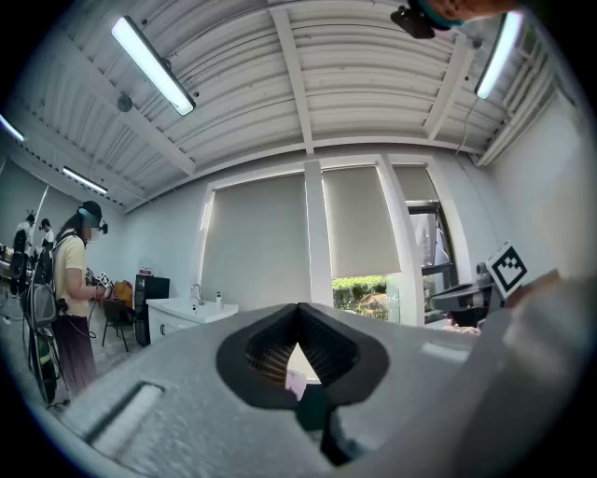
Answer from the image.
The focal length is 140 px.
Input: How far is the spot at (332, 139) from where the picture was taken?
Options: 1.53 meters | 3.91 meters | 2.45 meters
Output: 1.53 meters
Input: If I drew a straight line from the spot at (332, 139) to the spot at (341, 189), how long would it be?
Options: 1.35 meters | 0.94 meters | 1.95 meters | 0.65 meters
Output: 0.65 meters
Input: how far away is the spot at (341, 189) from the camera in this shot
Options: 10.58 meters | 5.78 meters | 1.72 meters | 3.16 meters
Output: 1.72 meters
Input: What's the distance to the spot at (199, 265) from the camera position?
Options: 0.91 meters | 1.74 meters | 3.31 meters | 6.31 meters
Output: 1.74 meters
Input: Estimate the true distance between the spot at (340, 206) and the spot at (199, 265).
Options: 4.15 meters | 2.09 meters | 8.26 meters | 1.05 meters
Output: 2.09 meters
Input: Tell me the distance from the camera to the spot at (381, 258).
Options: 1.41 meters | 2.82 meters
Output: 1.41 meters
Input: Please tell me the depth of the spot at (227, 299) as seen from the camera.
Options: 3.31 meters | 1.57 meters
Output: 1.57 meters
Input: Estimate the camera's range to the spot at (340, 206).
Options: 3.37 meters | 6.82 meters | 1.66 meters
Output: 1.66 meters
